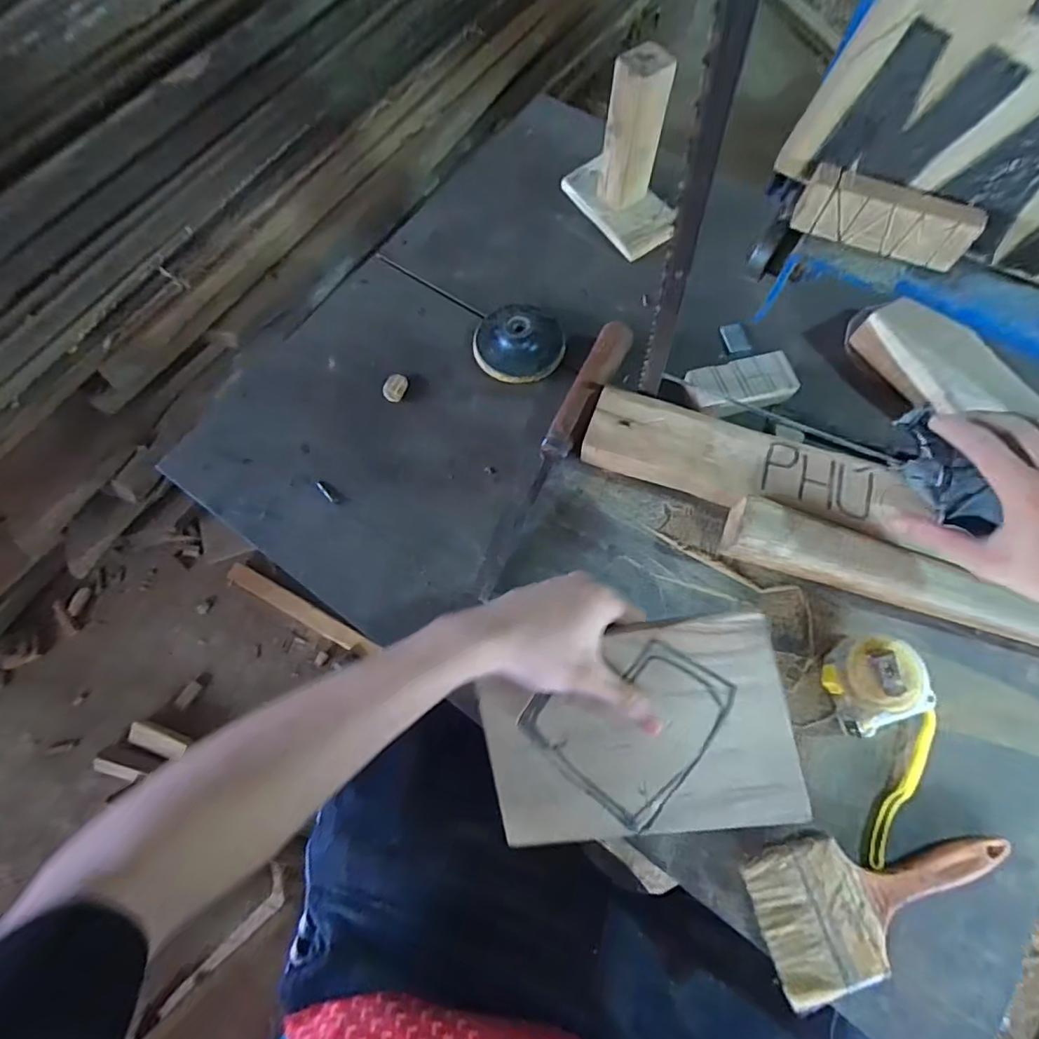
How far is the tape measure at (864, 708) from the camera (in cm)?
39.3
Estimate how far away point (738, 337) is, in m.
0.54
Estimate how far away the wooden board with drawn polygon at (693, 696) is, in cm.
36.5
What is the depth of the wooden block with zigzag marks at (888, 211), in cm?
25.1
